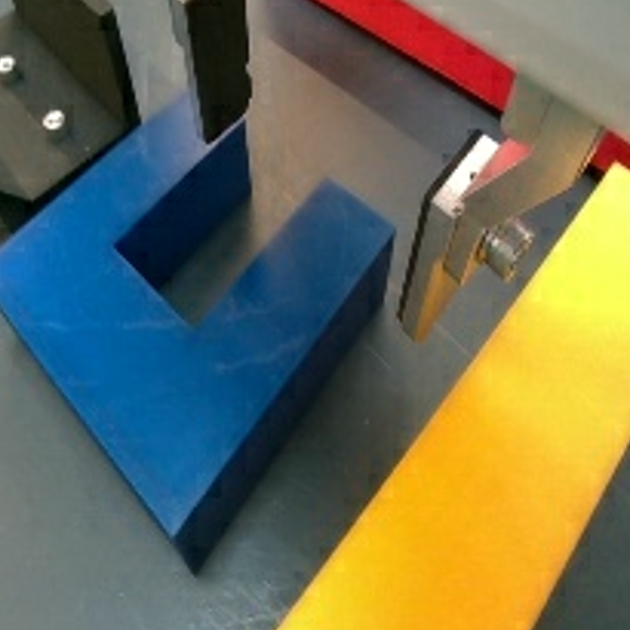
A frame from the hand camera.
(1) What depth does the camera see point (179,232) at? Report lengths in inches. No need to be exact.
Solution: 7 in.
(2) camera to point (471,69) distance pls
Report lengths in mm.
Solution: 229 mm.
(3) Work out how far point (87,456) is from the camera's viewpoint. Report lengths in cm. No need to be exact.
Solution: 15 cm.
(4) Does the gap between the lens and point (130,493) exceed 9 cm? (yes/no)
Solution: Yes.
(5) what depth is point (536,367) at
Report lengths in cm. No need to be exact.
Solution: 13 cm.
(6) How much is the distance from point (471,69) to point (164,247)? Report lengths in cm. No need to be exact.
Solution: 16 cm.
